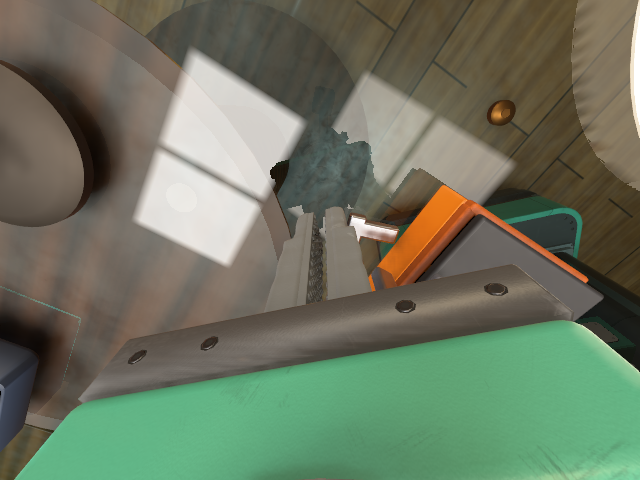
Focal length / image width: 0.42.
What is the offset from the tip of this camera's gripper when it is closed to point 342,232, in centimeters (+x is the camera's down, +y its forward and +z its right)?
(0.5, -4.6, 0.9)

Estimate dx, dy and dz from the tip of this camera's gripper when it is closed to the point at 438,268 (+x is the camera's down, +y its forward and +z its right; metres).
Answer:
(0.023, -0.041, 0.059)

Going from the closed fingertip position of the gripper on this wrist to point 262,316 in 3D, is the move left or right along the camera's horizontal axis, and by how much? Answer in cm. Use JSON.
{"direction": "left", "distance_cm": 1.8}

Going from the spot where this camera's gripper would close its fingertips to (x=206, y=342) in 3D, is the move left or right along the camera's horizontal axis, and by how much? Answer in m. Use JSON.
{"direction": "left", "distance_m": 0.032}

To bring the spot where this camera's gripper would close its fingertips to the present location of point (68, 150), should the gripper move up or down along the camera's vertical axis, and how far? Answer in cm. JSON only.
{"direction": "up", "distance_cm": 4.4}

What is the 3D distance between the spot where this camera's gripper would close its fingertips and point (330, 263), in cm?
7.2

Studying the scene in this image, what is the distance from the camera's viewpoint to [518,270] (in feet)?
0.224

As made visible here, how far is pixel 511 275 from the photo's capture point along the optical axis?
2.66 inches

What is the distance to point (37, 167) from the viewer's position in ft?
0.545

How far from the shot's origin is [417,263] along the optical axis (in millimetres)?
161

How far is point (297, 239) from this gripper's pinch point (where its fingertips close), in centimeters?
4.4

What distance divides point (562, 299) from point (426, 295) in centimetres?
13.5

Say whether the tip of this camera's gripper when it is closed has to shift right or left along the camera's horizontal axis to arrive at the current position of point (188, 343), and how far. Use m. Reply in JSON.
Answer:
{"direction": "left", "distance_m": 0.038}

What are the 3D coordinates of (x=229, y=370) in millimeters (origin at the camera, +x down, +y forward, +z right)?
(29, 63, -20)

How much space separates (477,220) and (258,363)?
0.397ft

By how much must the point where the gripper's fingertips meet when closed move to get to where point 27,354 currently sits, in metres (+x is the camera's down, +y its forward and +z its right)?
(0.107, 0.056, -0.255)

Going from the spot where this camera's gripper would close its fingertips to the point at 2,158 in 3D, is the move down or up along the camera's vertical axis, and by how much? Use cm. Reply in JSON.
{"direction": "up", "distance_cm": 3.9}

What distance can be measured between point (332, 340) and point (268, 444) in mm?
23

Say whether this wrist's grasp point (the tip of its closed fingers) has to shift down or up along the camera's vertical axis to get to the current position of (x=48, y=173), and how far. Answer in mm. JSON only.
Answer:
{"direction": "up", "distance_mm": 31}

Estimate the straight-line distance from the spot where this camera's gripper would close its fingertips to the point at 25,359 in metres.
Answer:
0.281
